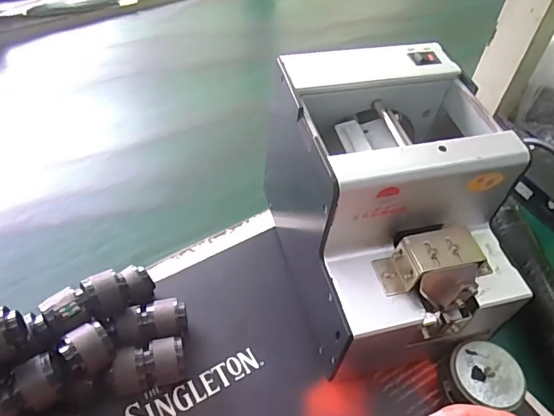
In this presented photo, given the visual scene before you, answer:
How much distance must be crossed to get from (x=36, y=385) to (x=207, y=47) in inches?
21.76

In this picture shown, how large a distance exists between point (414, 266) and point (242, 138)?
241 millimetres

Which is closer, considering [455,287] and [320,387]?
[455,287]

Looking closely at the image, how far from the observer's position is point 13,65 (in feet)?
2.000

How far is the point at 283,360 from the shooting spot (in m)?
0.331

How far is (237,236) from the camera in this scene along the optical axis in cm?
40.0

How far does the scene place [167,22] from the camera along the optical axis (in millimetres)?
668

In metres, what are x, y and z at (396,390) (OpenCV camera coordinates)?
(0.083, 0.126, 0.322)

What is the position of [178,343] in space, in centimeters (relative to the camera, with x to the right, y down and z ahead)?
(-6.5, 8.9, 30.6)

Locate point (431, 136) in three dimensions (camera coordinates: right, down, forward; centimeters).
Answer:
(11.9, -5.5, 35.9)

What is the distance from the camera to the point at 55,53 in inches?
24.45

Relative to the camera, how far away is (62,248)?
0.392 m

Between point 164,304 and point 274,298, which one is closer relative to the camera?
point 164,304

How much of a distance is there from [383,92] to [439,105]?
5.0cm

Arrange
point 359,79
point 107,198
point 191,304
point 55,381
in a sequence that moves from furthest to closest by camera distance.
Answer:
point 107,198 → point 191,304 → point 359,79 → point 55,381

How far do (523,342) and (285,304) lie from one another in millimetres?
183

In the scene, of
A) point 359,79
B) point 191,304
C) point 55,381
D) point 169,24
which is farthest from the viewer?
point 169,24

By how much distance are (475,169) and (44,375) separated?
0.273m

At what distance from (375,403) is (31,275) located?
0.931 ft

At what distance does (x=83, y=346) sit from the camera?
27.4cm

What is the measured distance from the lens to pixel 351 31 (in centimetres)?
69.7

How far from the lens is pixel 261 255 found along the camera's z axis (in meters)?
0.383

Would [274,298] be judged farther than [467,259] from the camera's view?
Yes
